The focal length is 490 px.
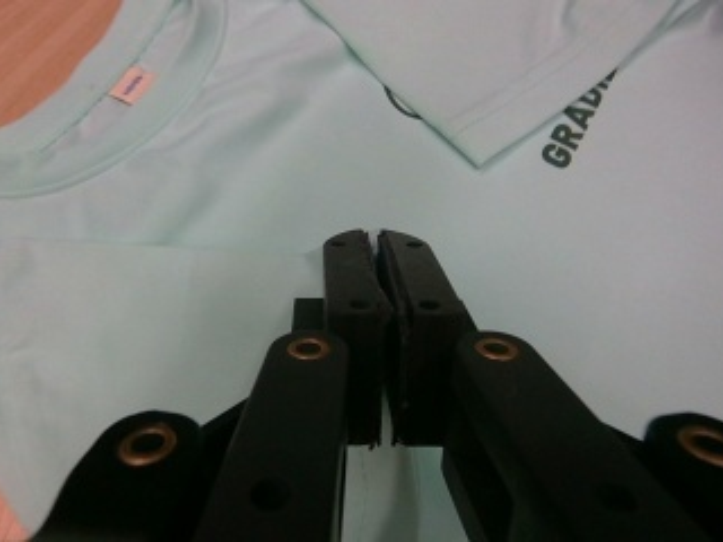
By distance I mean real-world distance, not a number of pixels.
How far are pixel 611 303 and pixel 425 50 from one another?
0.11 meters

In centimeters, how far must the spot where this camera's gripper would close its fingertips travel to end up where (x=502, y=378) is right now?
4.6

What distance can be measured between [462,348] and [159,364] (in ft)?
0.28

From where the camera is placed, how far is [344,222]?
152 millimetres

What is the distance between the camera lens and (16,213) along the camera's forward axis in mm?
154

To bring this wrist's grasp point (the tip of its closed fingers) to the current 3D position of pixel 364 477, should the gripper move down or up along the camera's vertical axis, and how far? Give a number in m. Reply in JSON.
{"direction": "down", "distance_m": 0.037}

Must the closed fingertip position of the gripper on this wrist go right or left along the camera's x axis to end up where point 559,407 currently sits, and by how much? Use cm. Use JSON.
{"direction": "right", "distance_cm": 2.2}

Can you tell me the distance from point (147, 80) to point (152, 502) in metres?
0.17

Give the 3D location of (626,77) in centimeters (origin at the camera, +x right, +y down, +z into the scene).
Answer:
(9.1, -6.6, 17.3)

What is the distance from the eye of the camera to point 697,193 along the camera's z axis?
154mm

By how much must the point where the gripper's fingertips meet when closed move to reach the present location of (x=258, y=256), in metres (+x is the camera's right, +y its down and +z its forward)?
(-0.035, -0.011, 0.035)

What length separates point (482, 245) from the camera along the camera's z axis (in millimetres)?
149

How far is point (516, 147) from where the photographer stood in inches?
6.40

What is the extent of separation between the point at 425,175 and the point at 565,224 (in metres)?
0.04

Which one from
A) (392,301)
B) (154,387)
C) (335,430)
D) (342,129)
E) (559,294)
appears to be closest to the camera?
(335,430)

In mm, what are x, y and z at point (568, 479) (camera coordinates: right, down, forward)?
(22, 22, 53)

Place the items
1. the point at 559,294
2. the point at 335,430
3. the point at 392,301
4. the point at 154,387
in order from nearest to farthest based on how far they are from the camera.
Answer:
the point at 335,430, the point at 392,301, the point at 154,387, the point at 559,294

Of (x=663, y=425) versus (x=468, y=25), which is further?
(x=468, y=25)

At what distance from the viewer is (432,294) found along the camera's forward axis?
0.09 metres

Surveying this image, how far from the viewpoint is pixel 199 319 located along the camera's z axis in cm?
14.1

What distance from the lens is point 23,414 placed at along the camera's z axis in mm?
116

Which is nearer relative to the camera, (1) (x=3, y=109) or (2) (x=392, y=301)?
(2) (x=392, y=301)

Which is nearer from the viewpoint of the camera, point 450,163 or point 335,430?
point 335,430

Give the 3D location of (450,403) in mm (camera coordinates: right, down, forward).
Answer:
(15, 22, 83)

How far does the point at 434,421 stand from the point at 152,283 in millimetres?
99

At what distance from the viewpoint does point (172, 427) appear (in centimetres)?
5.9
